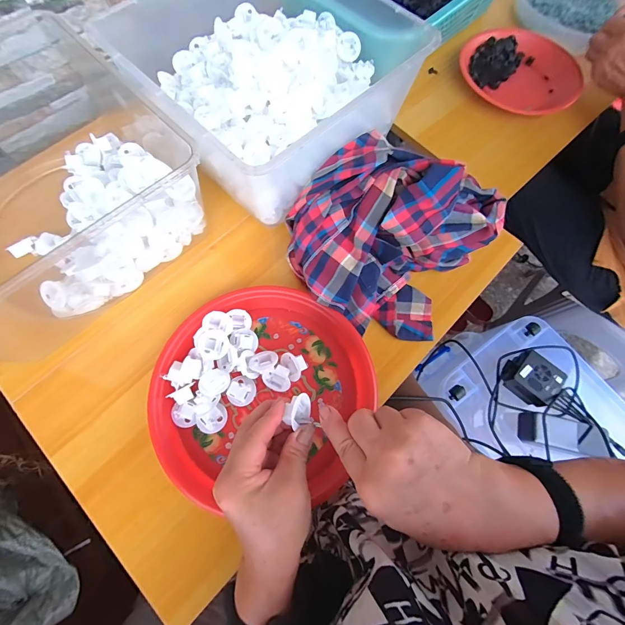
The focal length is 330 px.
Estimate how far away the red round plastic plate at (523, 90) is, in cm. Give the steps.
Endpoints: (465, 43), (577, 99)
Actual size ≈ 20.3 cm
Size in the image = √((577 − 465)² + (99 − 43)²) = 125 px
Depth = focal length × actual size ÷ size in the image = 330 × 20.3 ÷ 125 = 53.6 cm
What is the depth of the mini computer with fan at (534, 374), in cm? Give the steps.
Endpoints: (508, 360), (556, 397)
Actual size ≈ 11.4 cm
Size in the image = √((556 − 508)² + (397 − 360)²) = 61 px
Depth = focal length × actual size ÷ size in the image = 330 × 11.4 ÷ 61 = 61.7 cm
